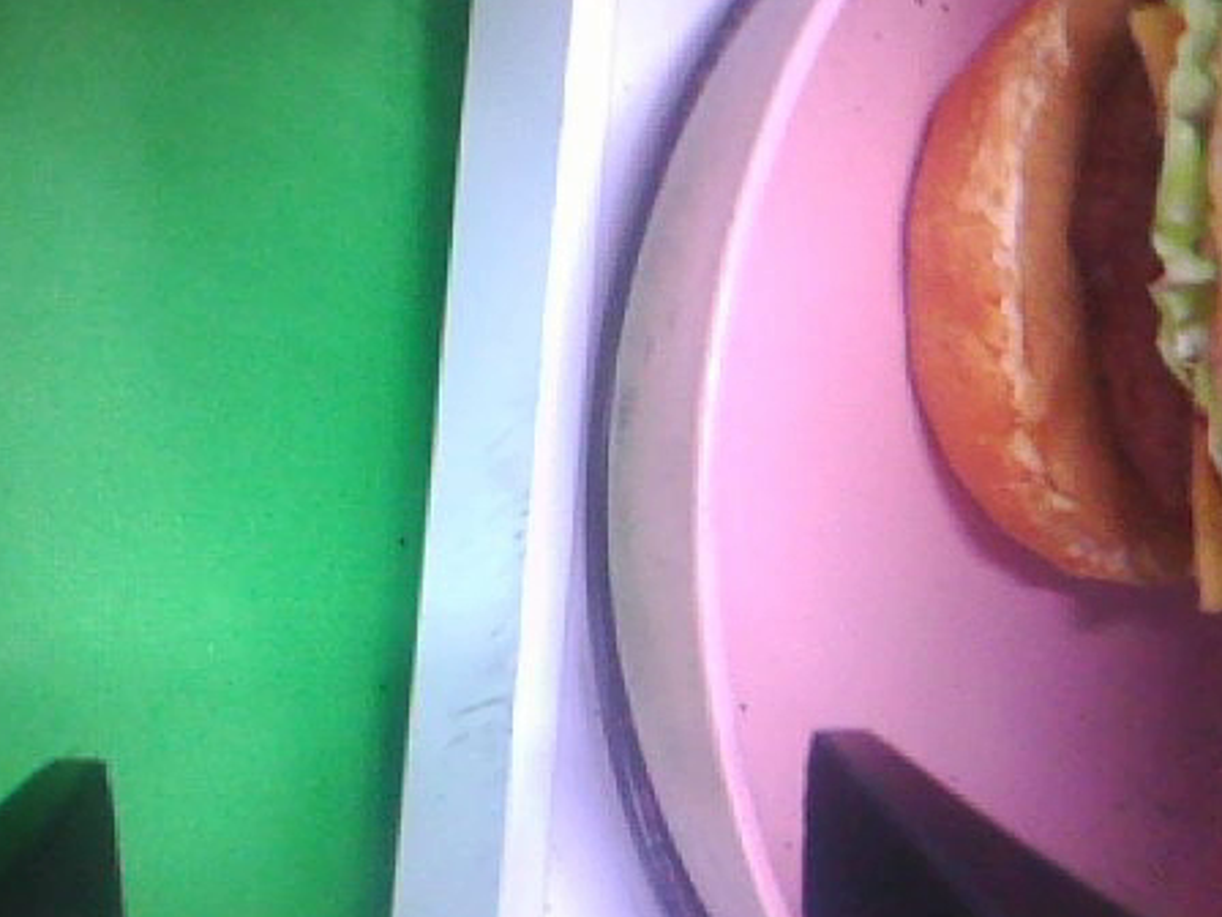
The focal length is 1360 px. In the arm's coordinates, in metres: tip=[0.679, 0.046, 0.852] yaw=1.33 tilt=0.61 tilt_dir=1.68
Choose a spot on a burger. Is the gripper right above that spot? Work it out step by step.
Burger: at (1116, 178)
Where the gripper would land: (53, 595)
Error right in the image ≈ 0.134 m
Error up in the image ≈ 0.062 m
Image right, in the arm's axes = (cos(yaw), sin(yaw)) = (cos(1.33), sin(1.33)) = (0.238, 0.971)
Image up, in the arm's axes = (-sin(yaw), cos(yaw)) = (-0.971, 0.238)
Move = error right × image right + error up × image up = 0.134 × (0.238, 0.971) + 0.062 × (-0.971, 0.238) = (-0.028, 0.145) m
Goal = tip + move = (0.679, 0.046) + (-0.028, 0.145) = (0.651, 0.191) m
Distance to move = √((-0.028)² + 0.145²) = 0.148 m
Lined up (within 0.02 m)? 0.148 ≥ 0.02, so no
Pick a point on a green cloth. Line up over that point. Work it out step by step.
Green cloth: at (15, 203)
Where the gripper would land: (53, 595)
Error right in the image ≈ -0.001 m
Error up in the image ≈ 0.057 m
Image right, in the arm's axes = (cos(yaw), sin(yaw)) = (cos(1.33), sin(1.33)) = (0.238, 0.971)
Image up, in the arm's axes = (-sin(yaw), cos(yaw)) = (-0.971, 0.238)
Move = error right × image right + error up × image up = -0.001 × (0.238, 0.971) + 0.057 × (-0.971, 0.238) = (-0.056, 0.013) m
Goal = tip + move = (0.679, 0.046) + (-0.056, 0.013) = (0.623, 0.059) m
Distance to move = √((-0.056)² + 0.013²) = 0.057 m
Already lined up (within 0.02 m)? 0.057 ≥ 0.02, so no
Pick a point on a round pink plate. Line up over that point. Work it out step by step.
Round pink plate: at (808, 579)
Where the gripper would land: (53, 595)
Error right in the image ≈ 0.104 m
Error up in the image ≈ -0.001 m
Image right, in the arm's axes = (cos(yaw), sin(yaw)) = (cos(1.33), sin(1.33)) = (0.238, 0.971)
Image up, in the arm's axes = (-sin(yaw), cos(yaw)) = (-0.971, 0.238)
Move = error right × image right + error up × image up = 0.104 × (0.238, 0.971) + (-0.001) × (-0.971, 0.238) = (0.026, 0.101) m
Goal = tip + move = (0.679, 0.046) + (0.026, 0.101) = (0.705, 0.147) m
Distance to move = √(0.026² + 0.101²) = 0.104 m
Already lined up (within 0.02 m)? 0.104 ≥ 0.02, so no
